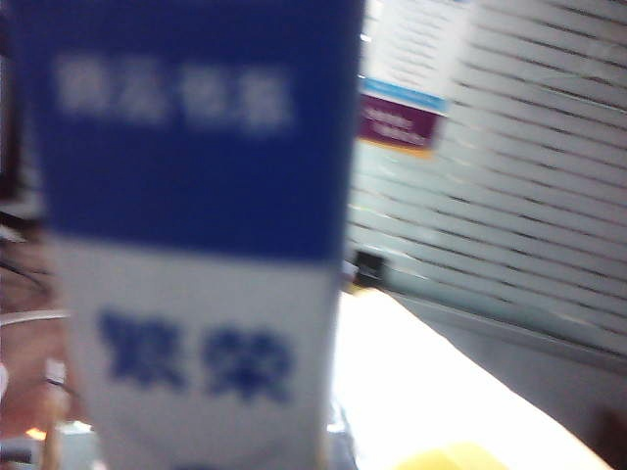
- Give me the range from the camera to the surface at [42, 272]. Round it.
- Its depth is about 111 cm.
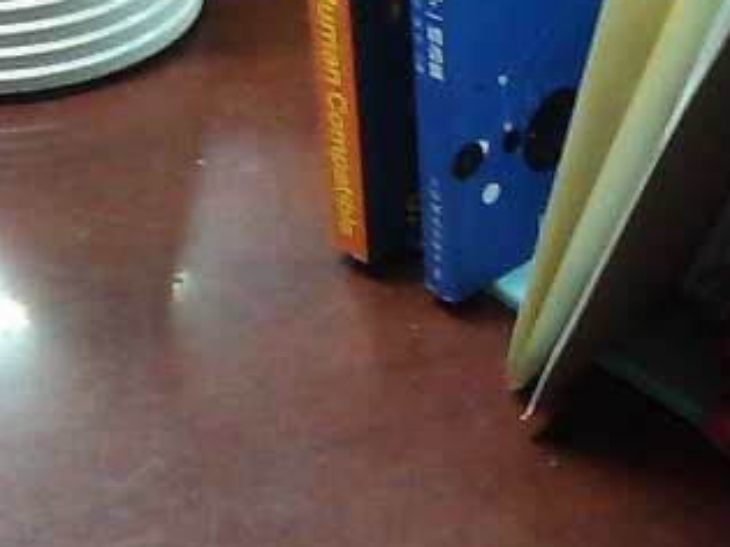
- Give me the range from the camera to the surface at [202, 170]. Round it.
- Its depth is about 45 cm.
